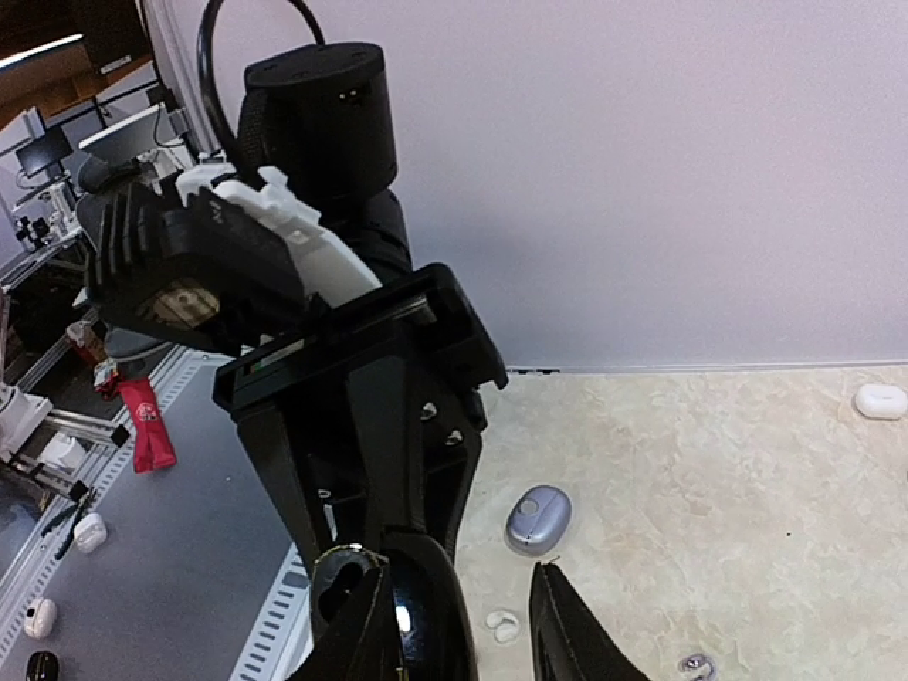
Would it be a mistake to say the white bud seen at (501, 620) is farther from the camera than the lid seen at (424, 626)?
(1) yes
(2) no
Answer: (2) no
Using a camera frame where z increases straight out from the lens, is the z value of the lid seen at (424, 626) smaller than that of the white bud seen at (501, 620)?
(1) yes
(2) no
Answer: (1) yes
